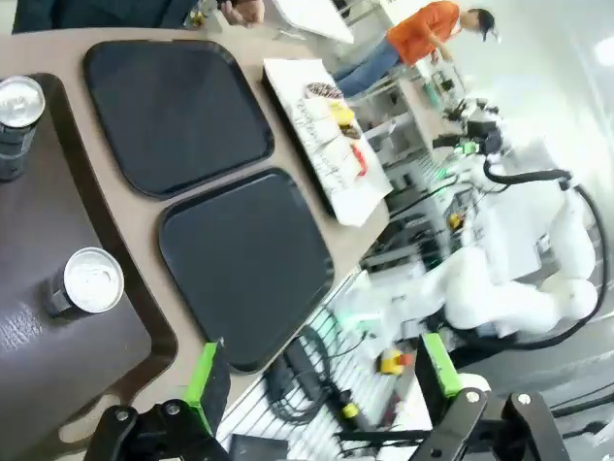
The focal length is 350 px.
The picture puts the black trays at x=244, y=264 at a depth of 530 mm.
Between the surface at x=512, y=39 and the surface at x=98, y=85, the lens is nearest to the surface at x=98, y=85.
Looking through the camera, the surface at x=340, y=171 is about 777 mm away.
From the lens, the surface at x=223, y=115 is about 581 mm away.
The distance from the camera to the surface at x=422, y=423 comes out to 1014 mm.
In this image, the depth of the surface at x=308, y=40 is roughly 1048 mm.
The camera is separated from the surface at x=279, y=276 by 586 mm.
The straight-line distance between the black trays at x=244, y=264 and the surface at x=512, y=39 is 3900 mm.
